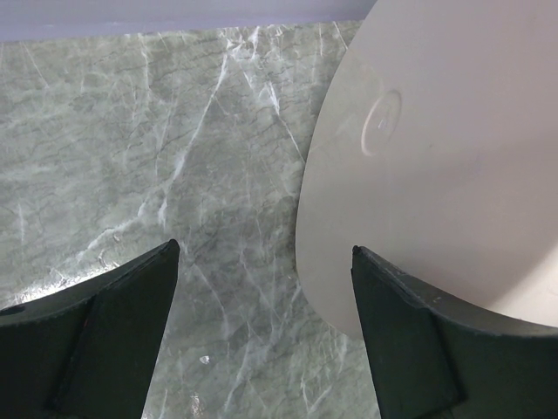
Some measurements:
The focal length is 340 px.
Operator: So how far is point (422, 285) from point (164, 120)? Give it in cm.
Robot: 24.8
Operator: depth of point (329, 32)
Give it in cm.
Robot: 34.7
Operator: What's the difference between how far point (164, 120) is and how far point (21, 383) is from the camera? Give it in cm.
Robot: 22.0
Operator: Judging from the image, how far is point (246, 374) from point (141, 130)? Give it in cm.
Robot: 21.4
Operator: Camera-to-point (246, 374) range? Give it in cm.
Robot: 27.4
